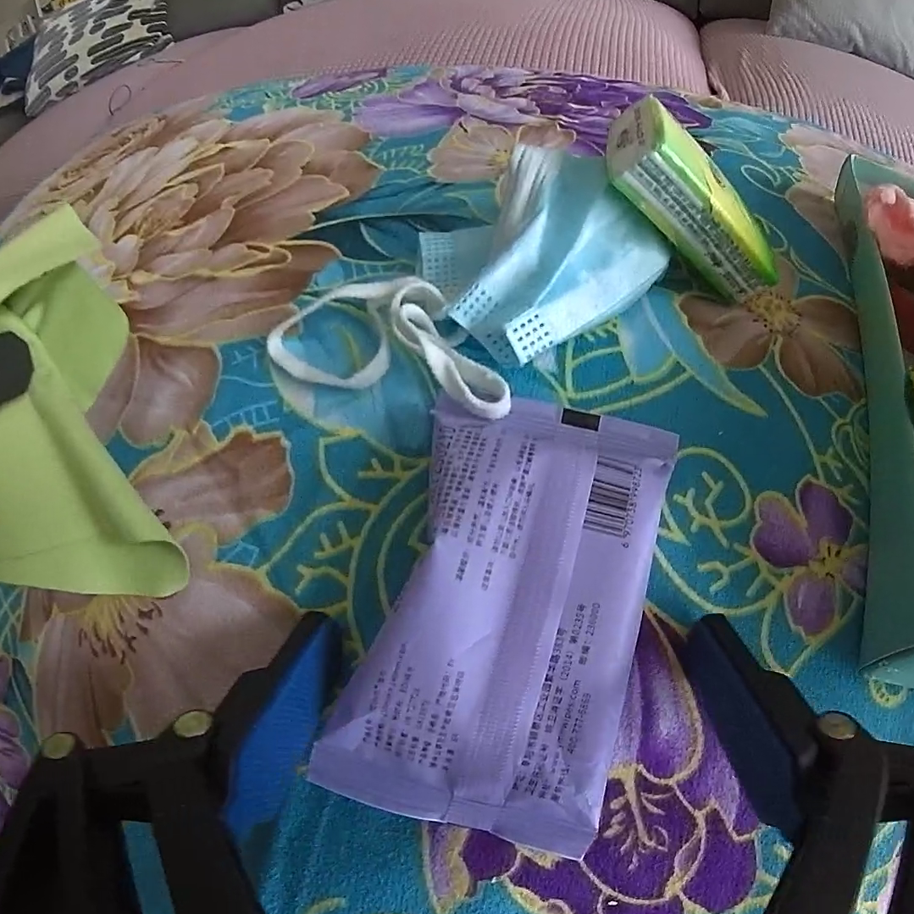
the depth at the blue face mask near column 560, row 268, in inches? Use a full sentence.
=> The camera sees the blue face mask near column 560, row 268 at a depth of 5.3 inches.
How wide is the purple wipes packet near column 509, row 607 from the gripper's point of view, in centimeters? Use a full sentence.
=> Side to side, the width of the purple wipes packet near column 509, row 607 is about 5.0 centimeters.
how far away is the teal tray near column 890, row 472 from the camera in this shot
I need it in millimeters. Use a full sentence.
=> The range from the camera to the teal tray near column 890, row 472 is 110 millimeters.
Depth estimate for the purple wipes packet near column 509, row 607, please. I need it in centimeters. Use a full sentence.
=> The distance from the camera to the purple wipes packet near column 509, row 607 is 10.3 centimeters.
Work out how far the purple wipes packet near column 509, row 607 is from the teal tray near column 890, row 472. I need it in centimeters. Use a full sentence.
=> The 3D distance between the purple wipes packet near column 509, row 607 and the teal tray near column 890, row 472 comes to 10.4 centimeters.
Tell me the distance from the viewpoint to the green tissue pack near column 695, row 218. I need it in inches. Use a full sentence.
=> The estimated depth of the green tissue pack near column 695, row 218 from the camera is 5.2 inches.
